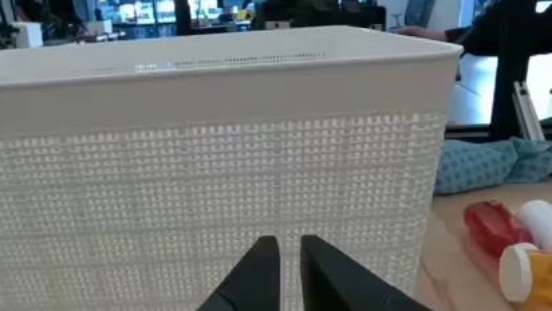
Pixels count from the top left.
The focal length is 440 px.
To close the horizontal gap between the white cap near [516, 274] and the gripper by moving only the gripper, should it be shifted right or left? right
If the red bottle near [499, 231] is the target, which direction of camera turn would worsen the aim, left or right? left
Would the white cap near [516, 274] survive a crop that discards the left half of the image? yes
Which side edge of the image, right or left, would the red bottle near [499, 231] reach if pushed sideways along the longest route out? left
